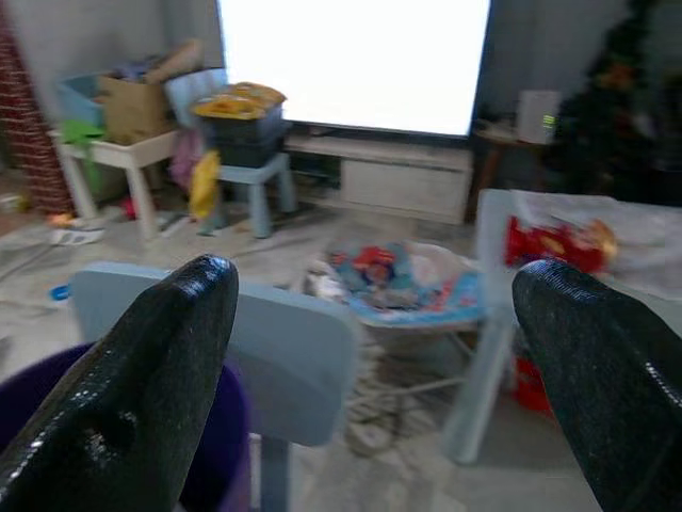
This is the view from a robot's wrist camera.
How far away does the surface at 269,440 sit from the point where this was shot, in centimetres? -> In camera coordinates, the surface at 269,440 has a depth of 52.5 cm.
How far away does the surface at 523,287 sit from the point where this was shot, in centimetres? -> In camera coordinates, the surface at 523,287 has a depth of 10.0 cm.
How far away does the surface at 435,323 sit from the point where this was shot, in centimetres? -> In camera coordinates, the surface at 435,323 has a depth of 83.1 cm.
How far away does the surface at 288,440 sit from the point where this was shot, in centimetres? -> In camera coordinates, the surface at 288,440 has a depth of 51.0 cm.
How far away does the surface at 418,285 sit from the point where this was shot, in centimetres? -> In camera coordinates, the surface at 418,285 has a depth of 125.1 cm.
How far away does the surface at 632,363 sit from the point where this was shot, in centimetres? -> In camera coordinates, the surface at 632,363 has a depth of 6.4 cm.
